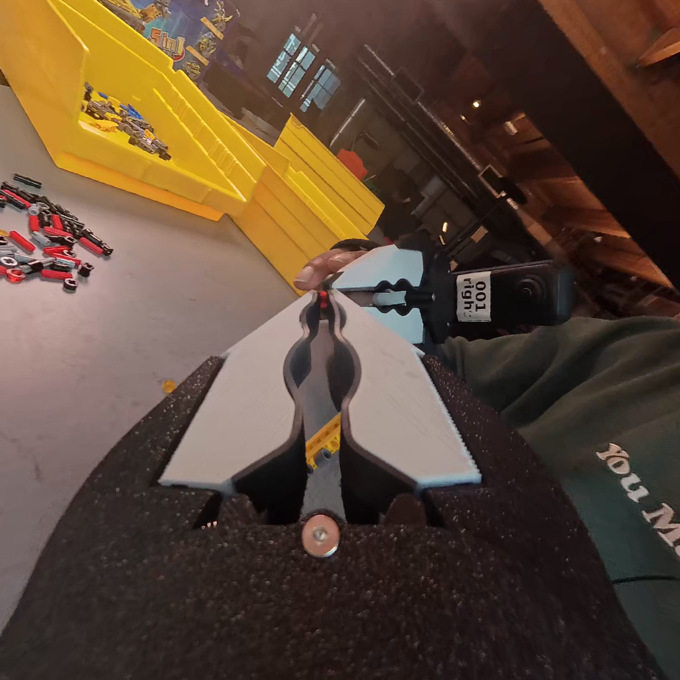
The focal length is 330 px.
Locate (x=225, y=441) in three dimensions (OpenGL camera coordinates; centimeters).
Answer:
(-2.5, -2.2, -7.1)

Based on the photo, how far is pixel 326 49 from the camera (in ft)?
13.711

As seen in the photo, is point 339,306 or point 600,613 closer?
point 600,613

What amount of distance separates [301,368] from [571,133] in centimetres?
461.8

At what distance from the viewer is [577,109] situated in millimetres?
3287

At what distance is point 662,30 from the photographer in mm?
2871

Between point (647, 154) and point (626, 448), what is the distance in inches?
179.62

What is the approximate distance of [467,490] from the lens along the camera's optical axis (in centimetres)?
6.5

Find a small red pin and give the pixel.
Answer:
[323,301]

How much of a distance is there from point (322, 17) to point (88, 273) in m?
5.457

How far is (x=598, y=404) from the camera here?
28.9 centimetres

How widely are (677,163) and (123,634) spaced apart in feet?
16.178

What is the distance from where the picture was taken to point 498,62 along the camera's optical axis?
10.865ft

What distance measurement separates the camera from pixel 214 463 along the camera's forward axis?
6.7 centimetres

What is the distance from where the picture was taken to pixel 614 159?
3397mm

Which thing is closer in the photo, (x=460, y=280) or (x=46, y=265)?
(x=46, y=265)

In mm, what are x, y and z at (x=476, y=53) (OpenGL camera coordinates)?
(1400, 2984, -3363)

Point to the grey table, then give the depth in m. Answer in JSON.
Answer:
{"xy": [86, 360], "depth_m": 0.184}

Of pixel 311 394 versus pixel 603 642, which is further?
pixel 311 394
